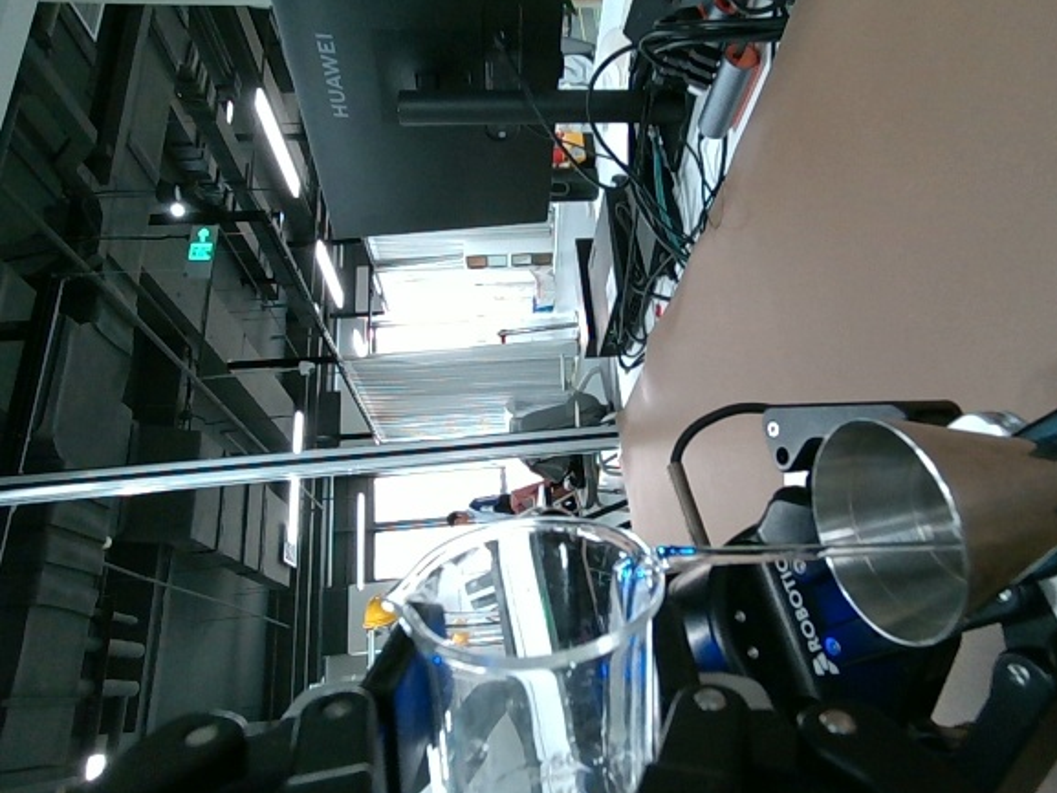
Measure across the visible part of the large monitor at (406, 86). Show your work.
True span ≈ 30.5 cm
Opposite edges: (295, 86), (555, 86)
Span in pixels = 555 − 295 = 260 px
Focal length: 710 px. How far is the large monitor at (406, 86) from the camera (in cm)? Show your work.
Depth = focal length × true span / span in pixels = 710 × 30.5 / 260 = 83.3 cm
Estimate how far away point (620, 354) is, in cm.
116.7
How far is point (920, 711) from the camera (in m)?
0.220
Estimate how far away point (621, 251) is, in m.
1.040
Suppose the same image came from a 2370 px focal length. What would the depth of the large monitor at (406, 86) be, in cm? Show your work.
Depth = focal length × true span / span in pixels = 2370 × 30.5 / 260 = 278.0 cm
